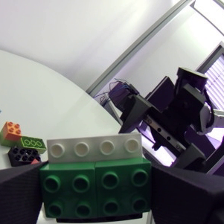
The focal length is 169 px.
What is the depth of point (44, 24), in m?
0.692
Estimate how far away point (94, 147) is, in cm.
11.3
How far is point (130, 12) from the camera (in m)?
1.039
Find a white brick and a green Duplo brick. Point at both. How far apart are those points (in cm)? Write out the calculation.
White brick: at (95, 148), depth ≈ 11.3 cm
Green Duplo brick: at (91, 193), depth ≈ 9.5 cm
Offset in the image plane ≈ 2.5 cm
Depth offset = 11.3 - 9.5 = 1.8 cm
Distance = √(offset in the image plane² + depth offset²) = √(2.5² + 1.8²) = 3.1 cm
